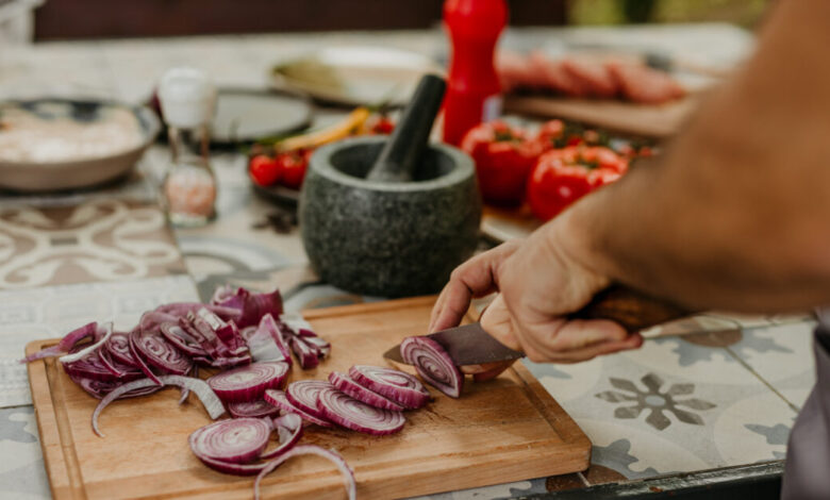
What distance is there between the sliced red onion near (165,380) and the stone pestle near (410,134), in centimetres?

I get 30.1 centimeters.

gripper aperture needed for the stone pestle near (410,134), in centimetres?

2.9 centimeters

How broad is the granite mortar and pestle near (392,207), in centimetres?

Somewhere near 15.1 centimeters.

